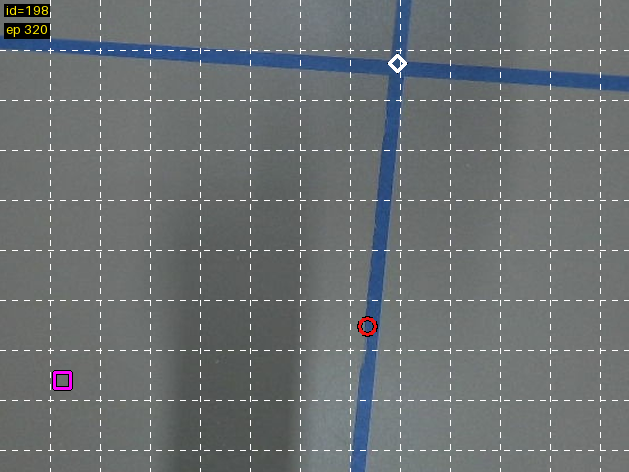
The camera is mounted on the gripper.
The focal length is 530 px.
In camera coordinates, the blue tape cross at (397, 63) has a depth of 36 centimetres.
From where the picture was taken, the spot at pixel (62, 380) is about 39 centimetres away.
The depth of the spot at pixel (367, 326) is 37 centimetres.
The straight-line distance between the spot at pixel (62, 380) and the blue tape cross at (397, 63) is 33 centimetres.
